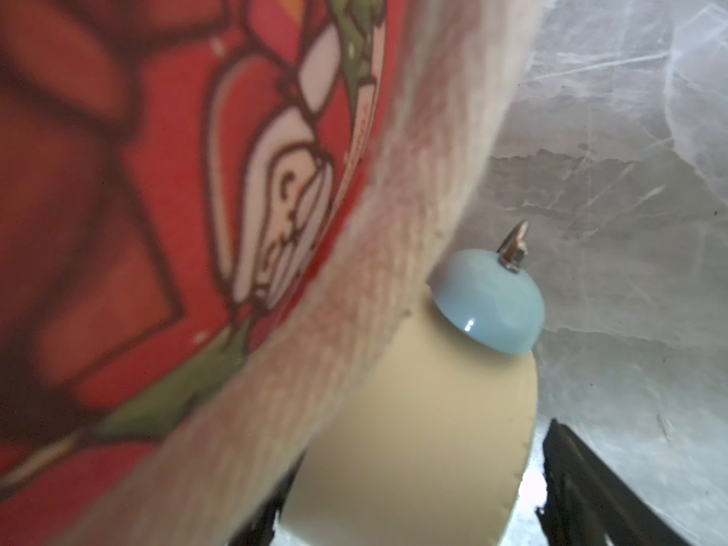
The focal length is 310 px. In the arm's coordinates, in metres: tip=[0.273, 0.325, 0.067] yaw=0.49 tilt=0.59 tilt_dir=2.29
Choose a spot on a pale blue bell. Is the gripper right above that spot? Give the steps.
Pale blue bell: at (489, 307)
Going straight down, the gripper lands at: (411, 446)
Gap right in the image ≈ 0.023 m
Gap up in the image ≈ 0.040 m
Image right, in the arm's axes = (cos(yaw), sin(yaw)) = (cos(0.49), sin(0.49)) = (0.882, 0.471)
Image up, in the arm's axes = (-sin(yaw), cos(yaw)) = (-0.471, 0.882)
Move = gap right × image right + gap up × image up = 0.023 × (0.882, 0.471) + 0.040 × (-0.471, 0.882) = (0.001, 0.046) m
Goal = tip + move = (0.273, 0.325) + (0.001, 0.046) = (0.274, 0.371) m
Distance to move = √(0.001² + 0.046²) = 0.046 m
Lined up (within 0.02 m)? 0.046 ≥ 0.02, so no
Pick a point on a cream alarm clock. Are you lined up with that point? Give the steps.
Cream alarm clock: at (423, 425)
Going straight down, the gripper lands at: (411, 446)
Gap right in the image ≈ 0.006 m
Gap up in the image ≈ 0.014 m
Image right, in the arm's axes = (cos(yaw), sin(yaw)) = (cos(0.49), sin(0.49)) = (0.882, 0.471)
Image up, in the arm's axes = (-sin(yaw), cos(yaw)) = (-0.471, 0.882)
Move = gap right × image right + gap up × image up = 0.006 × (0.882, 0.471) + 0.014 × (-0.471, 0.882) = (-0.001, 0.015) m
Goal = tip + move = (0.273, 0.325) + (-0.001, 0.015) = (0.272, 0.340) m
Distance to move = √((-0.001)² + 0.015²) = 0.015 m
Lined up (within 0.02 m)? 0.015 < 0.02, so yes
